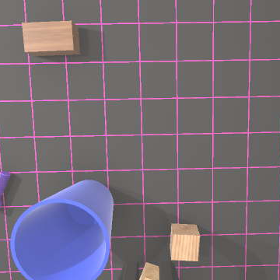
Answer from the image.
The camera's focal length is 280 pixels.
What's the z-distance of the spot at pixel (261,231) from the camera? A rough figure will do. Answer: about 0.30 meters
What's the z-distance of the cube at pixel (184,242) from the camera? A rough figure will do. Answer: about 0.28 meters
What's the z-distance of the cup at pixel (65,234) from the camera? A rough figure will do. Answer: about 0.28 meters
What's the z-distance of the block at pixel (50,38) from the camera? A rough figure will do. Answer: about 0.27 meters
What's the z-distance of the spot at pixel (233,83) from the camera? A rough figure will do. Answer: about 0.28 meters
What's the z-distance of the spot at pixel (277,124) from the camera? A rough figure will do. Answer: about 0.29 meters
